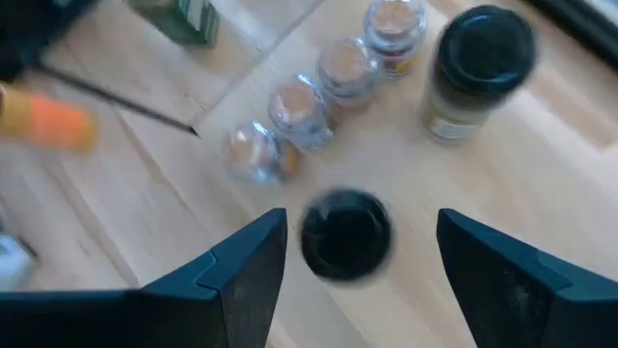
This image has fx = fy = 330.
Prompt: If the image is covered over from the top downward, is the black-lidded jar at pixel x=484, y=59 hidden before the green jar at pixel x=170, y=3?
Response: No.

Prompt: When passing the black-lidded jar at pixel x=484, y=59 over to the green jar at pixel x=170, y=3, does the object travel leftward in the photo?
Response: Yes.

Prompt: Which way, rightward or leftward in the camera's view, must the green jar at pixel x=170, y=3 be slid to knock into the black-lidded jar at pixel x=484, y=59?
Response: Rightward.

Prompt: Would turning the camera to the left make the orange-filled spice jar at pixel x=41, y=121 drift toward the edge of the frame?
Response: No.

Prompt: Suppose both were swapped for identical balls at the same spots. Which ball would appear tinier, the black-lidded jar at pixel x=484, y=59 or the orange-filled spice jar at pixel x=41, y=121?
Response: The orange-filled spice jar.

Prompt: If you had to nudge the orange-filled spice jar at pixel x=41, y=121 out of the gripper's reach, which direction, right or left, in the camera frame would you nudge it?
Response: Left.

